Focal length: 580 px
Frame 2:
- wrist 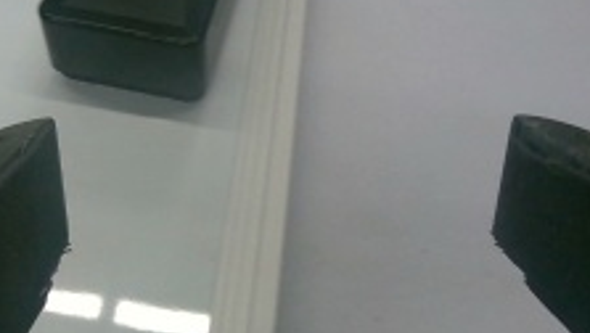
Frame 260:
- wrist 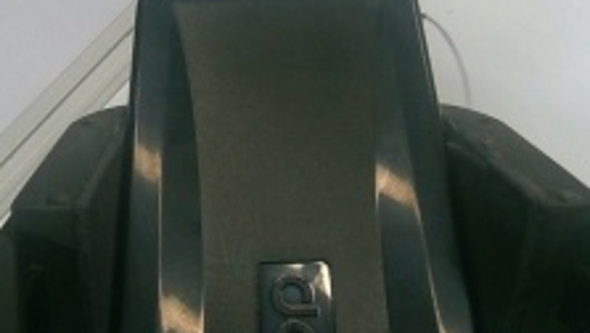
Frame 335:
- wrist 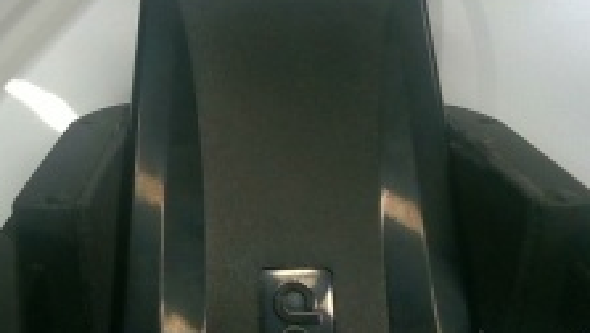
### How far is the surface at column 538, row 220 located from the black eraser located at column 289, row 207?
30 millimeters

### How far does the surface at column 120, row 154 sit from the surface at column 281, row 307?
31 millimeters

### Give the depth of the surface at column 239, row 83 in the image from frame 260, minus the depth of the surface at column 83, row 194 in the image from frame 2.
-87 millimeters

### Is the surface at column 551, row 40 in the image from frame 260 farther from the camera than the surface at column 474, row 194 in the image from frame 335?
yes

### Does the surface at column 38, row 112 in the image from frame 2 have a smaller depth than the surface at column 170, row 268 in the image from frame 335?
no

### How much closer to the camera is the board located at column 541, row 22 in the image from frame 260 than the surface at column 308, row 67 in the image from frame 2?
41 millimeters

